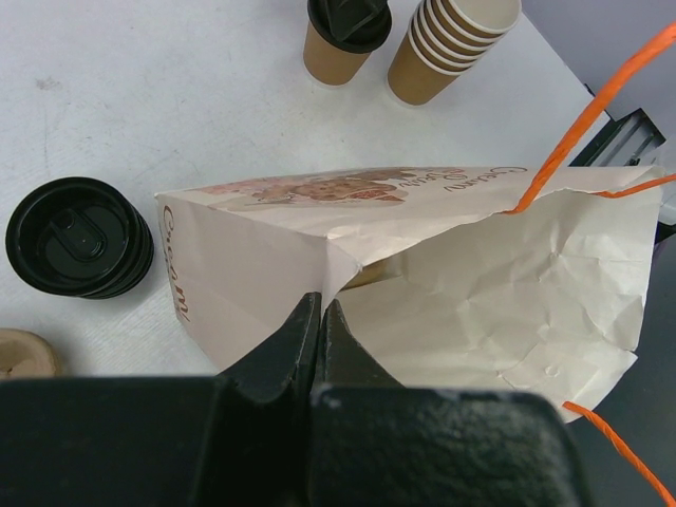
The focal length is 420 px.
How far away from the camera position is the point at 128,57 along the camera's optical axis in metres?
0.431

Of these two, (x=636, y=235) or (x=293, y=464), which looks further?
(x=636, y=235)

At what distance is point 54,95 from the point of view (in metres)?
0.401

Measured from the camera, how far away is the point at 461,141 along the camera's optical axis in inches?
21.30

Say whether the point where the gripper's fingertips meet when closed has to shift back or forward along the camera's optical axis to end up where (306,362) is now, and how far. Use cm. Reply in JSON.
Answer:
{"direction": "back", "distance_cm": 6.3}

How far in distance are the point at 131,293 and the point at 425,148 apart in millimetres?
373

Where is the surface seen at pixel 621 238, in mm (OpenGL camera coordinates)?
(172, 12, -248)

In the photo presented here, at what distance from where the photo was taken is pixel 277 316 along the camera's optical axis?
174mm

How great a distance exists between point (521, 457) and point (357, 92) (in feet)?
1.725

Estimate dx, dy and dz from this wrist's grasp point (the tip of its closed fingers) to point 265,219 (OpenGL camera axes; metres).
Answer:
(-0.023, 0.033, -0.019)

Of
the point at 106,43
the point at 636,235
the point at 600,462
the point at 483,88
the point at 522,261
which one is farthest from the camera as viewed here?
the point at 483,88

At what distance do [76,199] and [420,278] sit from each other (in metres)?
0.292

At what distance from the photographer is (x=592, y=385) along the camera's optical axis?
0.808 ft

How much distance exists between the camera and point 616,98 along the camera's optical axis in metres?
0.673

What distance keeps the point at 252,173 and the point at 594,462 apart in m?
0.531

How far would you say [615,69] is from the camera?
648 mm

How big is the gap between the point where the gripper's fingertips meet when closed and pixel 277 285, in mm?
26

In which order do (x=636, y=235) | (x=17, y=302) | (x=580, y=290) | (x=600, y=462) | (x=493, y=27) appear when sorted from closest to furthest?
(x=636, y=235)
(x=580, y=290)
(x=17, y=302)
(x=493, y=27)
(x=600, y=462)

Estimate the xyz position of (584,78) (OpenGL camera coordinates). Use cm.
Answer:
(41.7, 30.1, -68.8)

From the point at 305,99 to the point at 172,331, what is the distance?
0.970 ft

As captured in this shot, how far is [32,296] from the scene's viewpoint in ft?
1.179

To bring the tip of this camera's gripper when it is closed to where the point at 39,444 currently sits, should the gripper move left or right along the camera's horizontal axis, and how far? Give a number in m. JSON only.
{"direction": "left", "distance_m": 0.017}

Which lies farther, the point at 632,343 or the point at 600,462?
the point at 600,462

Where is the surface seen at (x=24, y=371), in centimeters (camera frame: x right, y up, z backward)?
(-24.1, -8.8, -31.9)

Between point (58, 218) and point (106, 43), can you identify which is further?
point (106, 43)

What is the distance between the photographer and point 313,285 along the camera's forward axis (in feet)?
0.472

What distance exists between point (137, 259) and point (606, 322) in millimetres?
338
